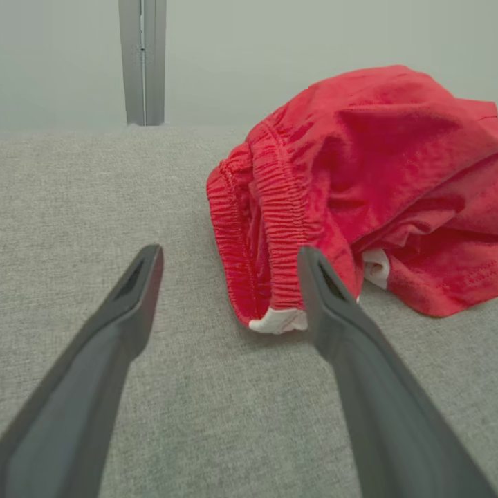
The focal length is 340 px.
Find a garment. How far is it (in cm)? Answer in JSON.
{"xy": [372, 187], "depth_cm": 15.0}
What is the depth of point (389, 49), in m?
0.71
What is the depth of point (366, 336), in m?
0.07
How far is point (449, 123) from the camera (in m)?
0.13
